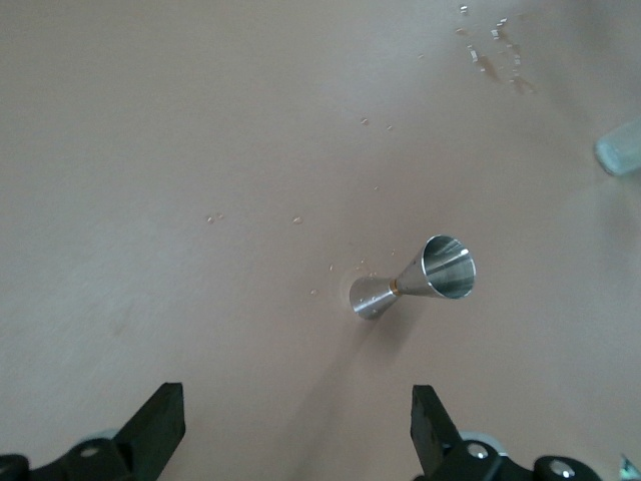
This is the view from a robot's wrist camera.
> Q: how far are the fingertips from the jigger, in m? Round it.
0.17 m.
